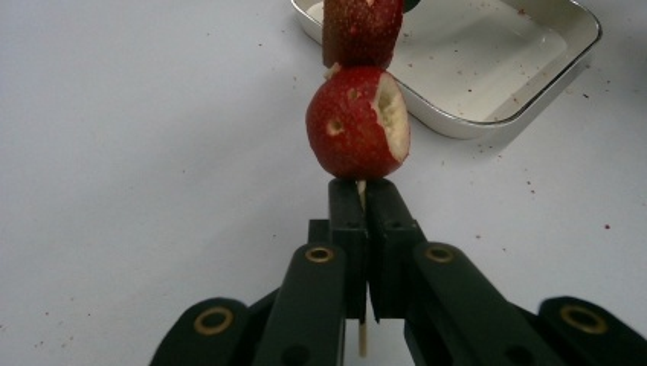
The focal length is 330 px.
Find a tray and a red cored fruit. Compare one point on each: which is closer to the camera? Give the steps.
Tray: at (490, 57), depth ≈ 20.0 cm
Red cored fruit: at (356, 115), depth ≈ 7.9 cm
Compare the depths: 7.9 < 20.0
Closer to the camera: red cored fruit
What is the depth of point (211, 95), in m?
0.170
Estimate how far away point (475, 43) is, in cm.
20.6
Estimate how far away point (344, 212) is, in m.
0.082
